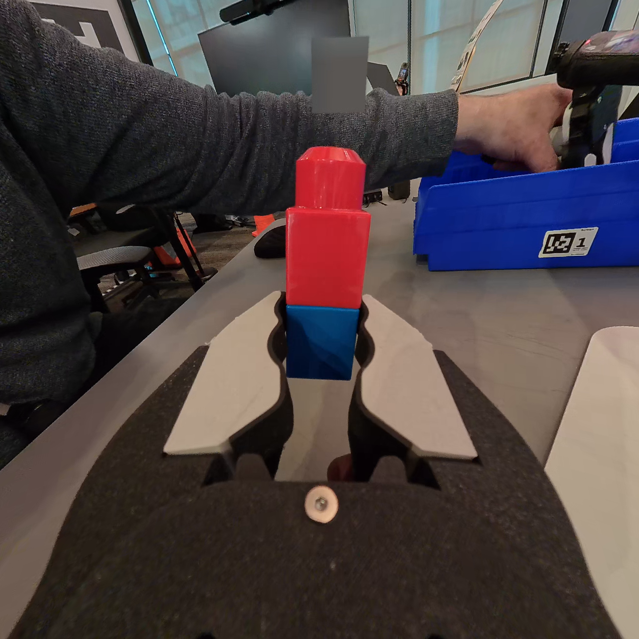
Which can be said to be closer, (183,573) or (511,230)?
(183,573)

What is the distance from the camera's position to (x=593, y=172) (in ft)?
0.74

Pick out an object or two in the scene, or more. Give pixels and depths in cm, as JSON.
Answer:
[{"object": "blue block", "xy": [320, 342], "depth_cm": 12.1}, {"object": "red block", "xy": [326, 256], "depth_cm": 10.4}, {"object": "bin", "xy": [519, 214], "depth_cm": 26.4}, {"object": "grey table", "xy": [449, 328], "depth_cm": 25.3}, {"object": "white sheet", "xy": [604, 449], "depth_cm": 15.0}]

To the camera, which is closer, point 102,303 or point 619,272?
point 619,272

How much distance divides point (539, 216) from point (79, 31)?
82.1 centimetres

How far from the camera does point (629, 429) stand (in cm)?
15.5

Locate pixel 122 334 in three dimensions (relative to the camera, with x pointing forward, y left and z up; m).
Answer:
(0.372, 0.273, -0.021)

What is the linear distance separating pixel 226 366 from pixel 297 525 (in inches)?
1.94

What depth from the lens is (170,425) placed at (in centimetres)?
6.6

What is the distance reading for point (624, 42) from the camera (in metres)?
0.23

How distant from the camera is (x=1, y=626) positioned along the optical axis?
14.0cm

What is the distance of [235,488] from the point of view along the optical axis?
0.05 m

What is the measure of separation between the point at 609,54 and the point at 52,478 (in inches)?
22.89

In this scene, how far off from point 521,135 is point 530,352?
0.830ft

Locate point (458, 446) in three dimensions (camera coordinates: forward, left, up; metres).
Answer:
(0.063, -0.033, -0.030)

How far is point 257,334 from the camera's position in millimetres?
97

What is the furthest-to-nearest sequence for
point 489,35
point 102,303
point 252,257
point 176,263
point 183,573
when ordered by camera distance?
1. point 489,35
2. point 176,263
3. point 102,303
4. point 252,257
5. point 183,573

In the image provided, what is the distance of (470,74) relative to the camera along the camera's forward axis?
12.059ft
